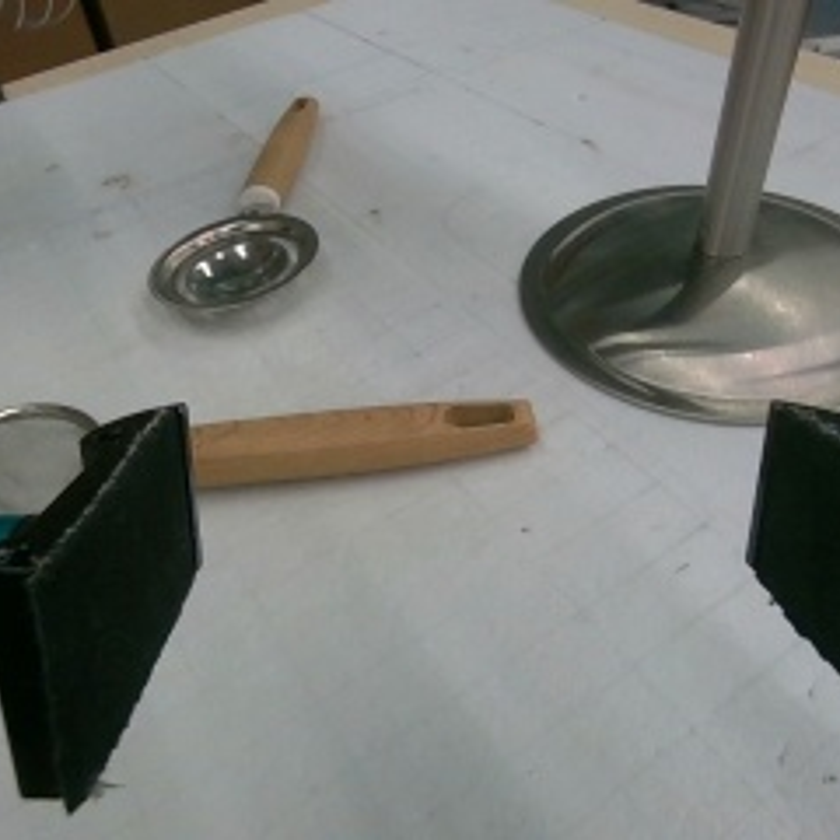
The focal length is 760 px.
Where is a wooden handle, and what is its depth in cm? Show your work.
Position in the image: (351, 442)
Endpoints: (362, 411), (368, 470)
Apparent span = √((368 − 362)² + (470 − 411)²) = 59 px
Physical span ≈ 1.9 cm
Distance = focal length × physical span / apparent span = 760 × 1.9 / 59 = 24.5 cm
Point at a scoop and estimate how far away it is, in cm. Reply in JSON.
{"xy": [250, 253], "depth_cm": 32.7}
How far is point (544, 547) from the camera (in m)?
0.22
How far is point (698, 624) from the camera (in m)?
0.19
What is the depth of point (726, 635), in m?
0.19
